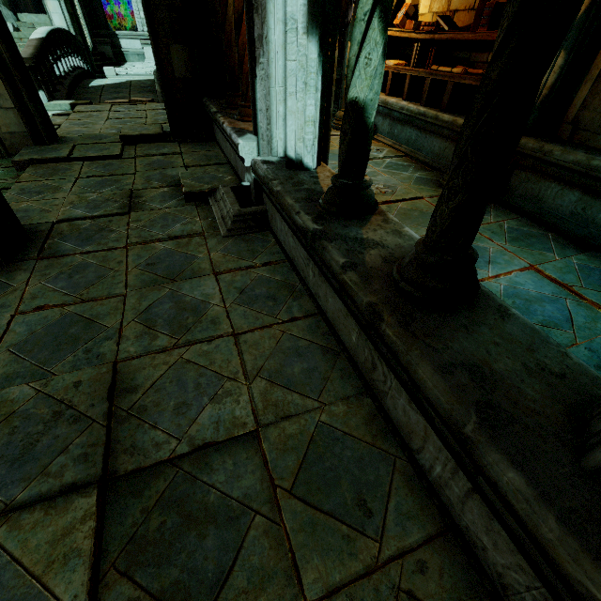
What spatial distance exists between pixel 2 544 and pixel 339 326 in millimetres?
2039

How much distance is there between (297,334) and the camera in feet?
7.69

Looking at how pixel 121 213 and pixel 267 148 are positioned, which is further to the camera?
pixel 121 213

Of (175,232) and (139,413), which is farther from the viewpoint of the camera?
(175,232)

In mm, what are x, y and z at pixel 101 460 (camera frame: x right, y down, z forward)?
(-1049, 846, 1588)

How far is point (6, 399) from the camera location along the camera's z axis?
183 cm

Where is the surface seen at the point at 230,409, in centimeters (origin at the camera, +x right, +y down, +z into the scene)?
(-43, 67, 185)

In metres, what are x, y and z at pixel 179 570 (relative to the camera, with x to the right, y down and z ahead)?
(-0.53, 1.18, 1.32)

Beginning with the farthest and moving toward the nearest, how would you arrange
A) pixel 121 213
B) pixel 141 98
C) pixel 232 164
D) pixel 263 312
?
pixel 141 98 → pixel 232 164 → pixel 121 213 → pixel 263 312

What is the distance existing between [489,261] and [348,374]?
2245mm

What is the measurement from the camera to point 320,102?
2.60 meters

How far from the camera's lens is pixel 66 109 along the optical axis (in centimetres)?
848

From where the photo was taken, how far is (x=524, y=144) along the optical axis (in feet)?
12.8

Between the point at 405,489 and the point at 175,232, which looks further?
the point at 175,232

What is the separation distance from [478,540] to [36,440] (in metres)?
2.26

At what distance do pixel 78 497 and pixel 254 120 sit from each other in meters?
3.86

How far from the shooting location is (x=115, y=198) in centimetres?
402

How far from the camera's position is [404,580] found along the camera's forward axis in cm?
130

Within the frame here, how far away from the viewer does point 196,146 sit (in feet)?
19.8

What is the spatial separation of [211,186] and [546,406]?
13.6 ft

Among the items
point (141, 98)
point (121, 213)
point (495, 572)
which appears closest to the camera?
point (495, 572)

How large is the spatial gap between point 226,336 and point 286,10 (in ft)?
7.87

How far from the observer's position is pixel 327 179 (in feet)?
8.81
